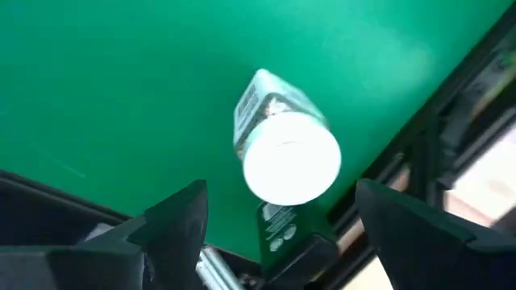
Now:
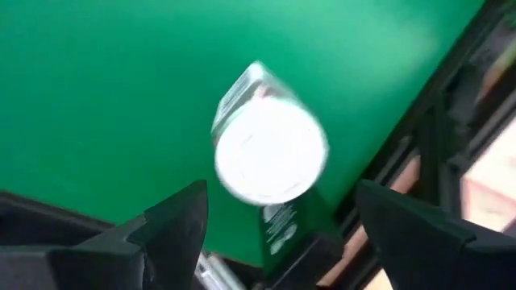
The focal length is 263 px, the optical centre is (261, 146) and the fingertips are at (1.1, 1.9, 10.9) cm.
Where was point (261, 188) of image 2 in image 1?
[277, 194]
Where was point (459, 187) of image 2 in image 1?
[443, 203]
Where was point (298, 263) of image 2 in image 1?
[296, 263]
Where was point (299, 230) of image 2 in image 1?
[298, 232]
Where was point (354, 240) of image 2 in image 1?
[346, 237]
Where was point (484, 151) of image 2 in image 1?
[464, 172]
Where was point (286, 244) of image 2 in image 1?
[285, 244]
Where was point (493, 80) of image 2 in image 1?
[480, 110]
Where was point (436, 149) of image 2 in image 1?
[426, 167]
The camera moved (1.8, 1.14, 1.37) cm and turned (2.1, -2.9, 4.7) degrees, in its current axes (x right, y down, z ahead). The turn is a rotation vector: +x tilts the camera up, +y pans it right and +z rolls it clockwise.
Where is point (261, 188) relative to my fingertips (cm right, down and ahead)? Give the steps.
In image 1: (277, 194)
Lens distortion: small
Without the rotation = (277, 194) rotated by (-2.1, 2.9, -4.7) degrees = (295, 202)
Parallax in x = 295 − 261 = 34 px
Pixels from centre = 295 − 261 = 34 px
Depth = (focal length × move right − pixels from centre × move ahead) / parallax = (263 × 1.8 − 34 × 1.37) / 34 = (473.4 − 46.58) / 34 = 426.82 / 34 = 12.6 cm
Right of the camera = (x − centre x) × depth / focal length = (261 − 261) × 12.6 / 263 = 0.0 cm
Down from the camera = (y − centre y) × depth / focal length = (188 − 146) × 12.6 / 263 = 2.0 cm
Offset = (right, down, depth) − fingertips = (0.0, 2.0, 12.6) − (1.1, 1.9, 10.9) = (-1.1, 0.1, 1.7) cm
Between the fingers? maybe
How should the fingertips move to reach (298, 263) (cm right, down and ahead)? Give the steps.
In image 1: (296, 263)
Lens distortion: small
Without the rotation = (296, 263) rotated by (-2.1, 2.9, -4.7) degrees = (321, 272)
Parallax in x = 321 − 298 = 23 px
Pixels from centre = 321 − 261 = 60 px
Depth = (focal length × move right − pixels from centre × move ahead) / parallax = (263 × 1.8 − 60 × 1.37) / 23 = (473.4 − 82.2) / 23 = 391.2 / 23 = 17.0 cm
Right of the camera = (x − centre x) × depth / focal length = (298 − 261) × 17.0 / 263 = 2.4 cm
Down from the camera = (y − centre y) × depth / focal length = (263 − 146) × 17.0 / 263 = 7.6 cm
Offset = (right, down, depth) − fingertips = (2.4, 7.6, 17.0) − (1.1, 1.9, 10.9) = (1.3, 5.7, 6.1) cm
Between the fingers? no
